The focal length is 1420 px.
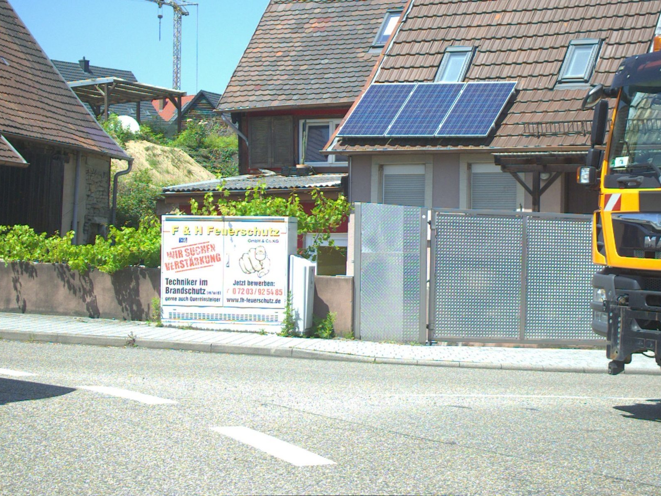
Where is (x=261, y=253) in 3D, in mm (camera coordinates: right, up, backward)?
(-933, -69, -19162)

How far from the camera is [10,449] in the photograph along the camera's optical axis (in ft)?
30.3

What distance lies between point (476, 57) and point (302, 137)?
537 centimetres

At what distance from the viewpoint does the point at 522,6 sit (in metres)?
26.8

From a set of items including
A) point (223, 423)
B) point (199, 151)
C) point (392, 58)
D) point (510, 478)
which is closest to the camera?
point (510, 478)

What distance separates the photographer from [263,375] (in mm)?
14628

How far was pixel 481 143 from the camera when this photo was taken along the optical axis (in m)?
24.6

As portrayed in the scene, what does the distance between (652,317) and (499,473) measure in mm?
3323

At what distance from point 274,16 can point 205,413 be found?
2256 centimetres

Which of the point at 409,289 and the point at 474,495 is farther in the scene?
the point at 409,289

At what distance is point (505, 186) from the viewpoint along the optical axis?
24.8m

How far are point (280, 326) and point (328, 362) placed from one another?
211cm

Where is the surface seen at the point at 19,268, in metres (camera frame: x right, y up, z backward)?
(-4.53, -0.29, -20.64)

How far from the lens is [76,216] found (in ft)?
104

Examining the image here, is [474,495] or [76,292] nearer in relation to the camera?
[474,495]

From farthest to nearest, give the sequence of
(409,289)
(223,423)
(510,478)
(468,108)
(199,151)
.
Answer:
(199,151), (468,108), (409,289), (223,423), (510,478)

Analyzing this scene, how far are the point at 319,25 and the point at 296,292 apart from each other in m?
13.9

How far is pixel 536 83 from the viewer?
2541 centimetres

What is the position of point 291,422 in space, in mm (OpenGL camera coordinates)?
(-289, -1285, -10525)

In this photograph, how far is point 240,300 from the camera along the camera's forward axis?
1921 cm

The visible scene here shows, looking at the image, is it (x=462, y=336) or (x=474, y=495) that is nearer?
(x=474, y=495)

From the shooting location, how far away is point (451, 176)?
25.1m

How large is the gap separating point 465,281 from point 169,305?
13.5 ft
